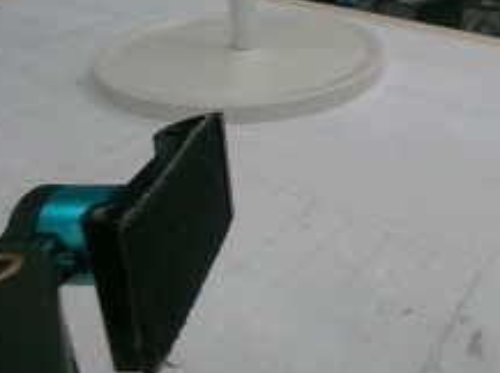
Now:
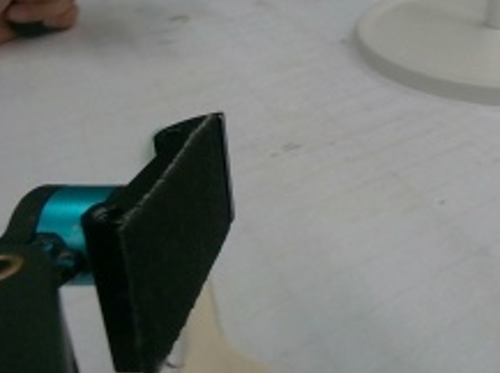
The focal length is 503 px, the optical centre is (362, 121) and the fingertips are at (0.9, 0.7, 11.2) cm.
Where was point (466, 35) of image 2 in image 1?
[214, 59]
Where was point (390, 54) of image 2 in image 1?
[133, 88]
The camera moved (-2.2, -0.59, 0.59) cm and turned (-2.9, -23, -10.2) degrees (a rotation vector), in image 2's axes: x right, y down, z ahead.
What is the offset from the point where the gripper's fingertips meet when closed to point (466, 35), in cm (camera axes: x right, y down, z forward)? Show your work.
In image 1: (214, 59)
Lens distortion: small
With the camera's turn undone = (214, 59) rotated by (2.9, 23, 10.2) degrees = (434, 28)
Disparity in x = 434 - 466 = -32 px
Pixels from centre = 434 - 362 = 72 px
Depth = (focal length × move right - pixels from centre × move ahead) / disparity = (503 × (-2.2) - 72 × 0.59) / (-32) = (-1106.6 - 42.48) / (-32) = -1149.08 / (-32) = 35.9 cm
Right of the camera = (x - centre x) × depth / focal length = (466 - 362) × 35.9 / 503 = 7.4 cm
Down from the camera = (y - centre y) × depth / focal length = (35 - 121) × 35.9 / 503 = -6.1 cm
Offset = (right, down, depth) - fingertips = (7.4, -6.1, 35.9) - (0.9, 0.7, 11.2) = (6.5, -6.8, 24.7) cm
If I closed now, would that point be between the fingertips? no
